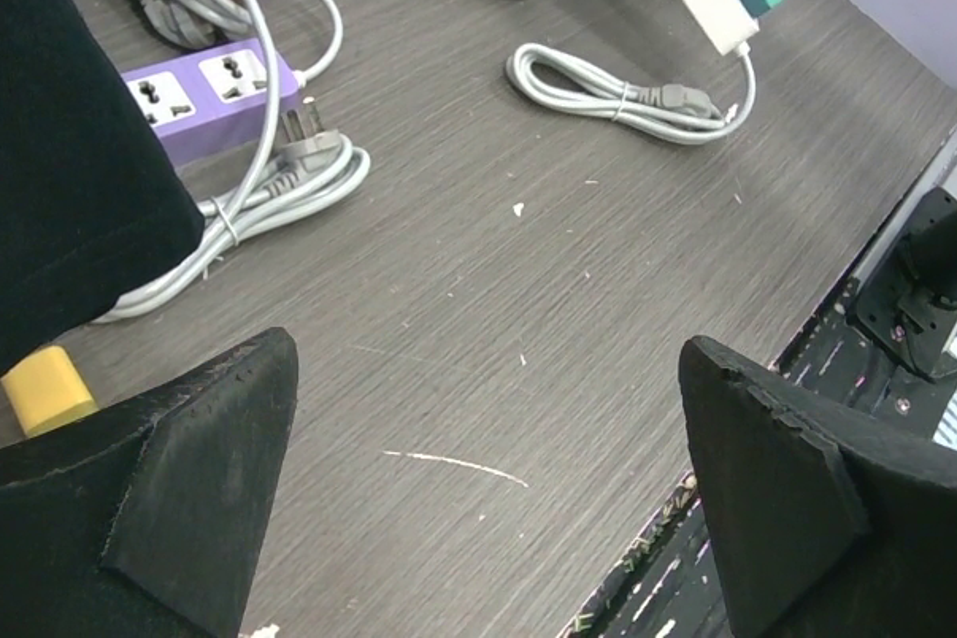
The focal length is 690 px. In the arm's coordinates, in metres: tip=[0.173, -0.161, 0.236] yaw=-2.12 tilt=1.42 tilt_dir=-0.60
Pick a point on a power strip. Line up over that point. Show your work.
Power strip: at (197, 91)
Where the gripper would land: (359, 528)
Error right in the picture ~ -0.119 m
Error up in the picture ~ 0.221 m
Picture right, in the arm's axes = (cos(yaw), sin(yaw)) = (cos(-2.12), sin(-2.12)) = (-0.522, -0.853)
Picture up, in the arm's axes = (-sin(yaw), cos(yaw)) = (0.853, -0.522)
Move = error right * picture right + error up * picture up = -0.119 * (-0.522, -0.853) + 0.221 * (0.853, -0.522) = (0.251, -0.014) m
New position = tip + move = (0.173, -0.161) + (0.251, -0.014) = (0.424, -0.175) m
Distance to move = sqrt(0.251**2 + (-0.014)**2) = 0.251 m
Lined up before moving (within 0.02 m)? 0.251 >= 0.02, so no
